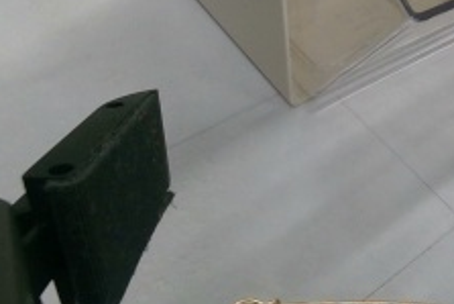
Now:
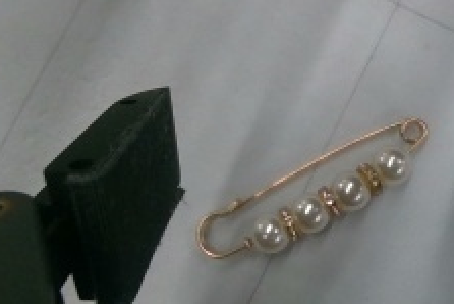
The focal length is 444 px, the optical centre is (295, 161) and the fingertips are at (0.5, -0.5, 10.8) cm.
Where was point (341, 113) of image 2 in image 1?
[389, 277]
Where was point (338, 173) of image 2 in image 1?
out of view
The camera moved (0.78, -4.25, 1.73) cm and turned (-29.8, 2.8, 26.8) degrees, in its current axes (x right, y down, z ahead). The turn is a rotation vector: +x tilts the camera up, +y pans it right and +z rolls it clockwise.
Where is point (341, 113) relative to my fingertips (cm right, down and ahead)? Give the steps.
Same point in image 1: (389, 277)
Lens distortion: small
Without the rotation = (389, 277) rotated by (29.8, -2.8, -26.8) degrees = (357, -2)
Parallax in y = -2 - 113 = -115 px
Pixels from centre = -2 - 161 = -163 px
Depth = (focal length × move down - pixels from centre × move ahead) / parallax = (444 × (-4.25) - (-163) × 1.73) / (-115) = (-1887 - (-281.99)) / (-115) = -1605.01 / (-115) = 14.0 cm
Right of the camera = (x - centre x) × depth / focal length = (341 - 295) × 14.0 / 444 = 1.5 cm
Down from the camera = (y - centre y) × depth / focal length = (113 - 161) × 14.0 / 444 = -1.5 cm
From the fingertips = (right, down, depth) - fingertips = (1.5, -1.5, 14.0) - (0.5, -0.5, 10.8) = (1.0, -1.0, 3.2) cm
Is that point where the fingertips would close? no
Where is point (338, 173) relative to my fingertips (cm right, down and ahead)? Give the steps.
Same point in image 1: out of view, so can't triangulate
Depth by eye ≈ 13.4 cm
Right of the camera = (x - centre x) × depth / focal length = (338 - 295) × 13.4 / 444 = 1.3 cm
Down from the camera = (y - centre y) × depth / focal length = (173 - 161) × 13.4 / 444 = 0.4 cm
From the fingertips = (right, down, depth) - fingertips = (1.3, 0.4, 13.4) - (0.5, -0.5, 10.8) = (0.8, 0.9, 2.6) cm
Is that point where the fingertips would close? no
